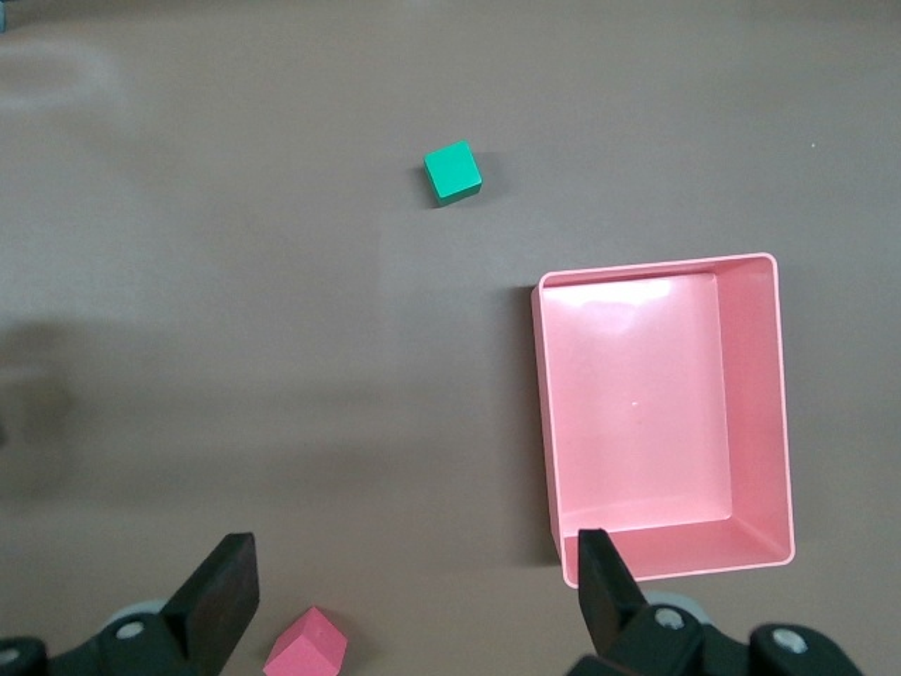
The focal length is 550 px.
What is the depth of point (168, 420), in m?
0.635
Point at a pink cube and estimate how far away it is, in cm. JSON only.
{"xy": [311, 648], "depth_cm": 58.6}
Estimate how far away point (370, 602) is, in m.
0.654
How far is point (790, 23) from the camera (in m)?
0.625
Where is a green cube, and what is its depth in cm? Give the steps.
Location: (452, 169)
Edges: (444, 148), (462, 197)
Apparent size = √((462 - 444)² + (197 - 148)²) = 52 px
Actual size ≈ 5.4 cm
Distance = focal length × actual size / apparent size = 550 × 5.4 / 52 = 57.1 cm
